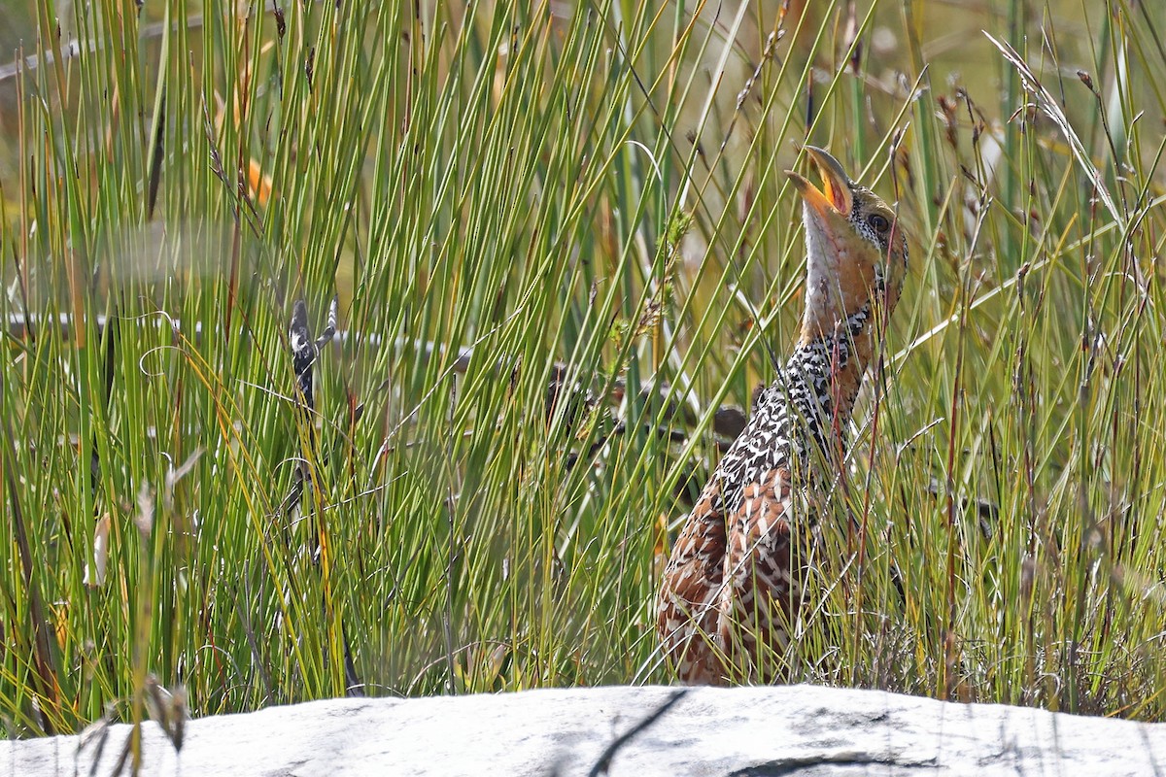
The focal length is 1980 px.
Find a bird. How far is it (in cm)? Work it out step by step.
Position in the image: (782, 449)
Endpoints: (703, 682), (871, 192)
Apparent span = sqrt((871 - 703)^2 + (682 - 192)^2) = 518 px
Real span ≈ 22.0 cm
Distance from the camera = focal length * real span / apparent span = 1980 * 22.0 / 518 = 84.1 cm
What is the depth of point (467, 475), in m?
0.79
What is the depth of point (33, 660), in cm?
74.6
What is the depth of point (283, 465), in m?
0.79
